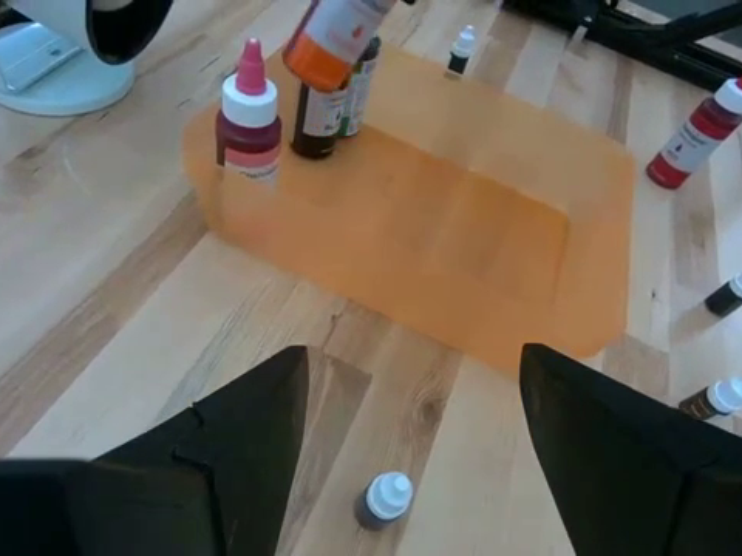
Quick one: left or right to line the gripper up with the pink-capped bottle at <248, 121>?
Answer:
Left
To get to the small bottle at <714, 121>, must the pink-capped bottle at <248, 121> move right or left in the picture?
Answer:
Right
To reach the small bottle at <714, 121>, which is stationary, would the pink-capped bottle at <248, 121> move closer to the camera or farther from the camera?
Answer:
Farther
